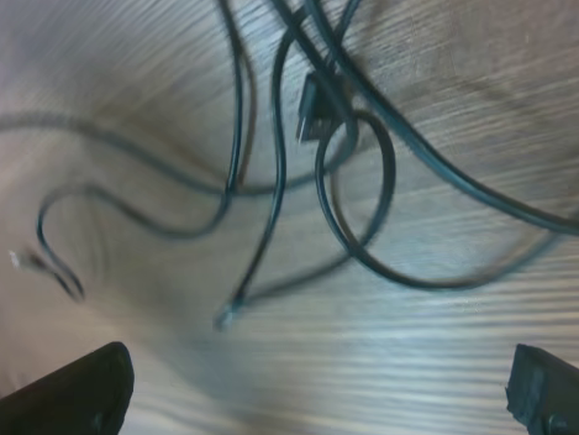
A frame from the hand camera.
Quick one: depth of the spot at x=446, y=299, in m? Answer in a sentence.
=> The depth of the spot at x=446, y=299 is 0.173 m.
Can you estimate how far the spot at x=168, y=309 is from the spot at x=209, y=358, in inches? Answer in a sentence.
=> The spot at x=209, y=358 and the spot at x=168, y=309 sit about 1.9 in from each other.
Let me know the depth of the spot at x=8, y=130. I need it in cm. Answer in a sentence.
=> From the lens, the spot at x=8, y=130 is about 30.4 cm away.
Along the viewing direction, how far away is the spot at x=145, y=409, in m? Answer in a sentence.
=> The z-distance from the camera to the spot at x=145, y=409 is 0.419 m.
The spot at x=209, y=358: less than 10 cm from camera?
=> no
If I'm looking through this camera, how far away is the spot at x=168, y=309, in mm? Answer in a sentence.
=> The depth of the spot at x=168, y=309 is 302 mm.
